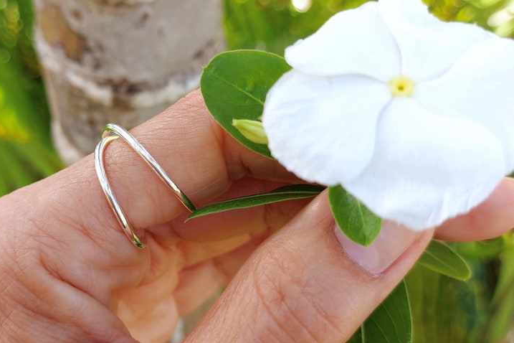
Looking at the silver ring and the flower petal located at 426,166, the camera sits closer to the flower petal.
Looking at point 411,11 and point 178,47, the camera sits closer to point 411,11.
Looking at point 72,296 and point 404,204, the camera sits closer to point 404,204.
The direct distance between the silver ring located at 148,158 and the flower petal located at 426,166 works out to 6.1 centimeters.
